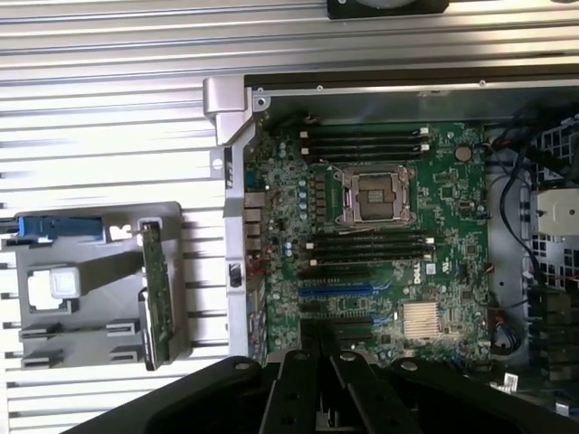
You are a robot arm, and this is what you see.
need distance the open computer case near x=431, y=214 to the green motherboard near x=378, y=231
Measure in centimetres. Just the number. 7.1
